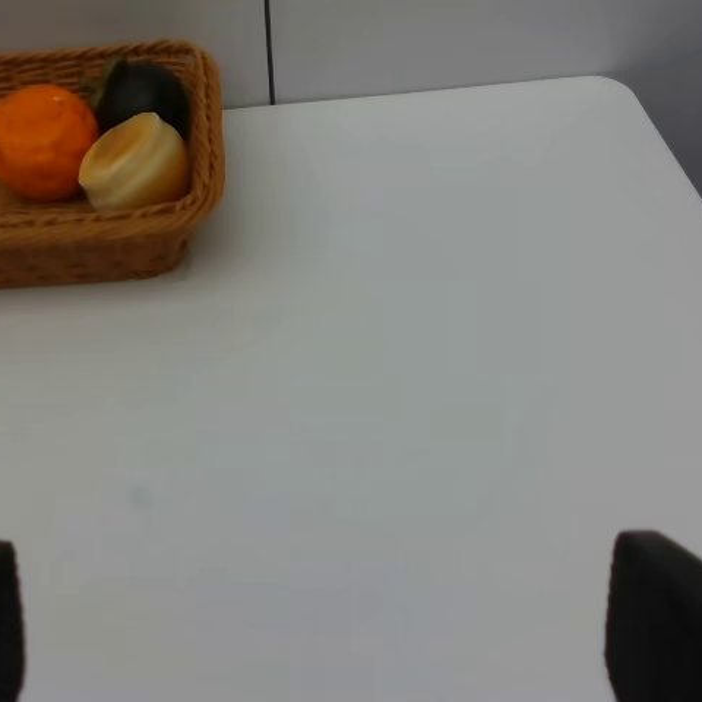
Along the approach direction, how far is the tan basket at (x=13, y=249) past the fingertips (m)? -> Approximately 0.371 m
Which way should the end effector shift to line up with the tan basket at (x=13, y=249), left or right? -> Left
